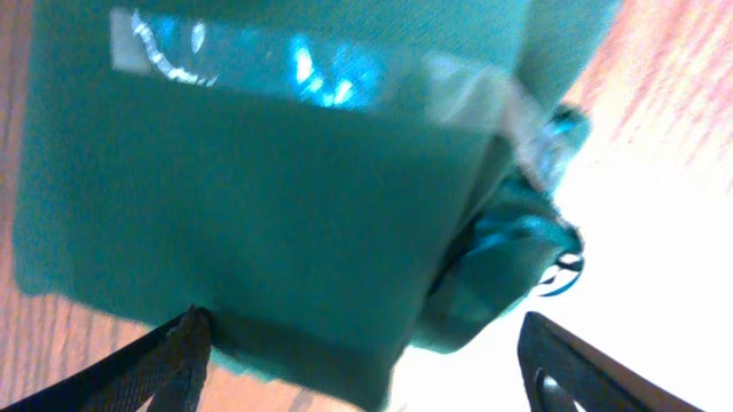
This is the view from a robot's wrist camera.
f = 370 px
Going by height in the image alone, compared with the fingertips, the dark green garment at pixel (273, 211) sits higher.
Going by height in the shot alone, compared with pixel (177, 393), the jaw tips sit higher.
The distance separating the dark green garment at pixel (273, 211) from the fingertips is 40 mm.
